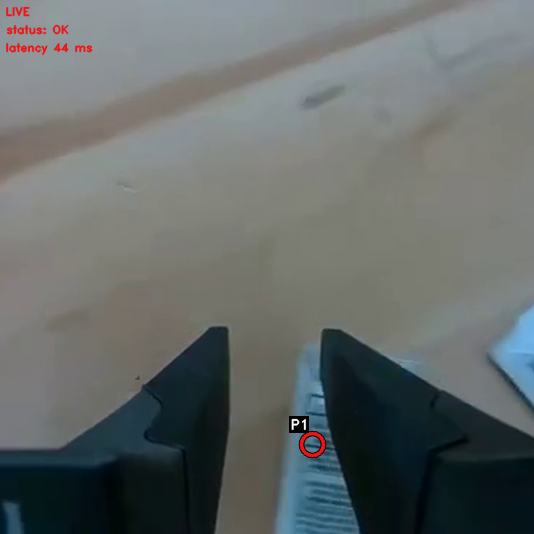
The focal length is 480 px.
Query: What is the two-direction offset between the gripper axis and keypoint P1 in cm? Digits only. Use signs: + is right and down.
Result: 0.9, 2.7
